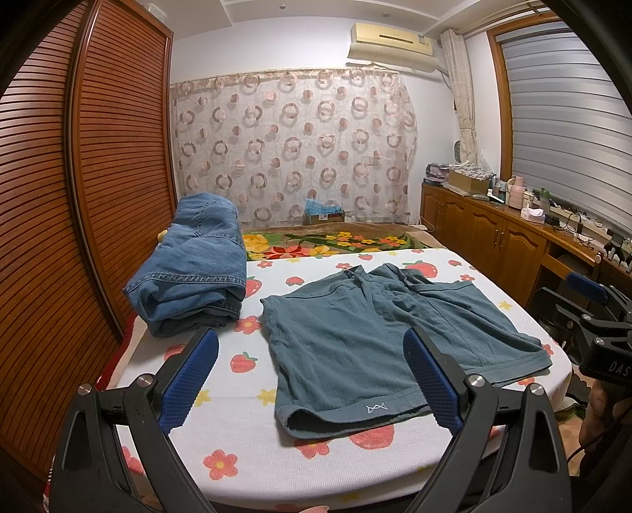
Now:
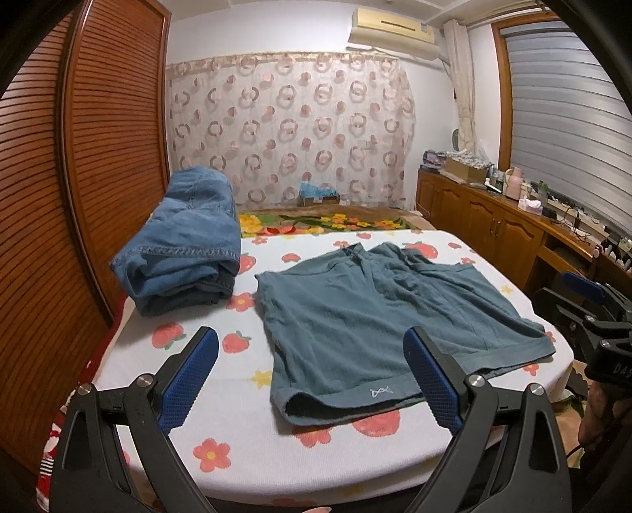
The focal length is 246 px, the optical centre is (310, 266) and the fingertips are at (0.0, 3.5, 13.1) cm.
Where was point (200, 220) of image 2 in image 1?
[207, 248]
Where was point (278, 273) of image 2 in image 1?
[282, 297]
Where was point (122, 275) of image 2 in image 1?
[136, 300]
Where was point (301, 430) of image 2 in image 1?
[302, 443]
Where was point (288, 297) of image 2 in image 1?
[292, 321]
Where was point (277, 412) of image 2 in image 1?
[280, 426]
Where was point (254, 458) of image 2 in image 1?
[259, 468]
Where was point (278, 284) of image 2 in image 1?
[282, 308]
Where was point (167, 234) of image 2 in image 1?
[177, 262]
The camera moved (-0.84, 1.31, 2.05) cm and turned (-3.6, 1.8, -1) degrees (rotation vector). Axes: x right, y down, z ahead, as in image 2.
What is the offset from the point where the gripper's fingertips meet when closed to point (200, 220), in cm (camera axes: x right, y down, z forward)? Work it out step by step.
In image 1: (207, 248)
Lens distortion: too large to triangulate
Depth by eye: about 30.6 cm
Right of the camera: about -15.0 cm
Down from the camera: about -6.2 cm
From the fingertips = (right, down, depth) - fingertips = (-15.0, -6.2, 30.6) - (0.0, 3.5, 13.1) = (-15.0, -9.7, 17.5) cm
Between the fingers? no
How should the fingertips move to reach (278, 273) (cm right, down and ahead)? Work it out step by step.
In image 1: (282, 297)
Lens distortion: small
Corrected for the turn = (282, 297) rotated by (3.6, -1.8, 1) degrees = (274, 281)
Shift in y = 281 - 273 = 8 px, too small to triangulate
Depth by eye: about 36.3 cm
Right of the camera = (x - centre x) * depth / focal length = (278 - 310) * 36.3 / 246 = -4.7 cm
Down from the camera = (y - centre y) * depth / focal length = (273 - 266) * 36.3 / 246 = 1.0 cm
From the fingertips = (right, down, depth) - fingertips = (-4.7, 1.0, 36.3) - (0.0, 3.5, 13.1) = (-4.7, -2.5, 23.2) cm
Between the fingers? no
